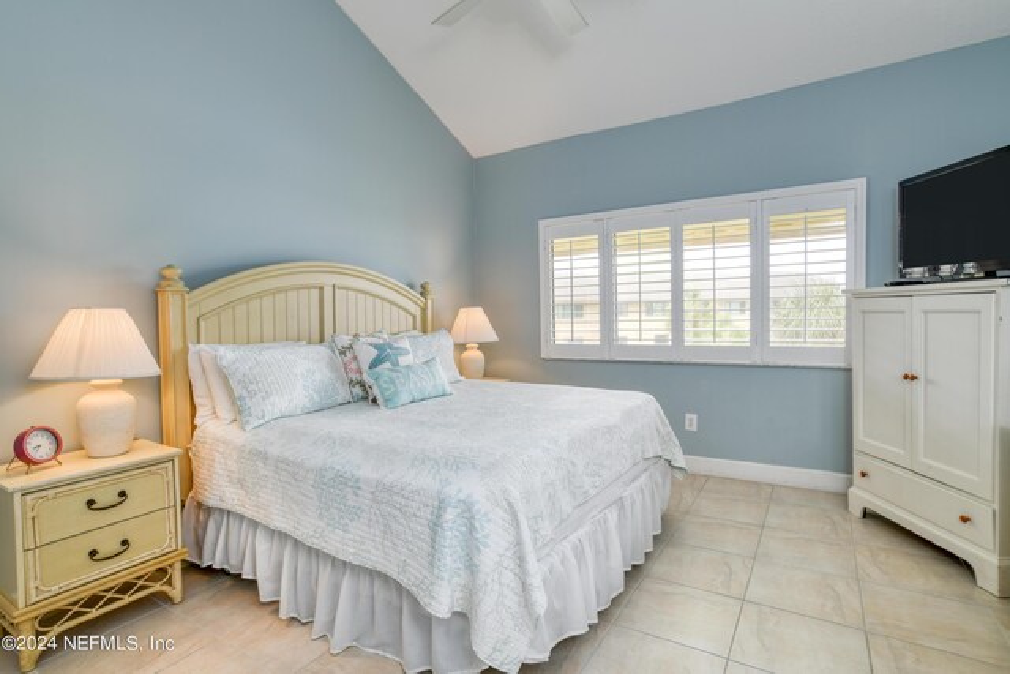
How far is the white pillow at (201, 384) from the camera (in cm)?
245.9
